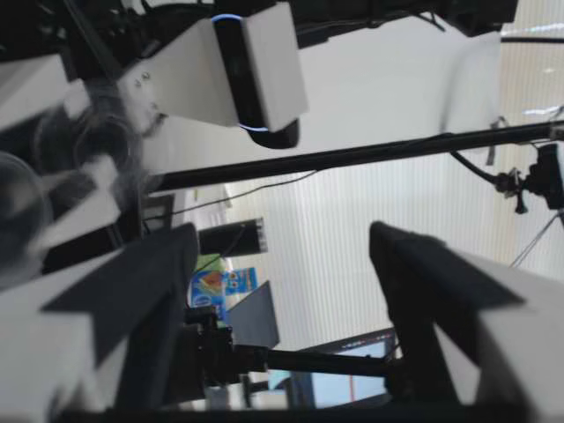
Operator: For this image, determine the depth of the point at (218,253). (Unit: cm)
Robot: 130.2 centimetres or so.
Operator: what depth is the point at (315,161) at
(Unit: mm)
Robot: Approximately 756 millimetres.
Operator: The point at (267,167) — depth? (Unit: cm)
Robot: Roughly 75.1 centimetres.
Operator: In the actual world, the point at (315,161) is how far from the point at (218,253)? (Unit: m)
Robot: I get 0.608 metres.
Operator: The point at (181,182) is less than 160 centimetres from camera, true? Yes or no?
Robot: yes
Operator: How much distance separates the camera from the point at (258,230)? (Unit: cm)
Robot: Somewhere near 132.4 centimetres.
